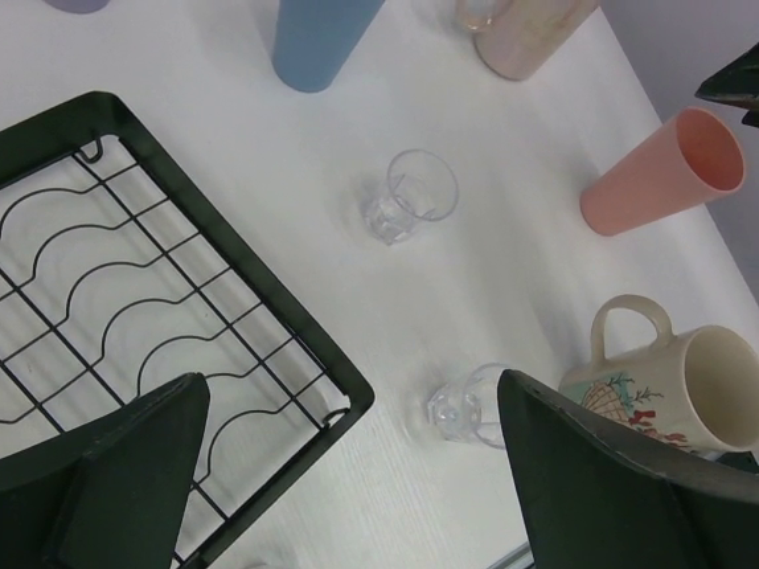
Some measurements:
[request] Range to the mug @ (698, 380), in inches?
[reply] 16.4
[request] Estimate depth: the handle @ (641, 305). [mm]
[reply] 397
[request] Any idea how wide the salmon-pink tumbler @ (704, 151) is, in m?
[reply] 0.074
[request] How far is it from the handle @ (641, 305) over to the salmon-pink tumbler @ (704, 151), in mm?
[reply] 219
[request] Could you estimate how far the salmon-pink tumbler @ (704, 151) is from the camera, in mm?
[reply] 499
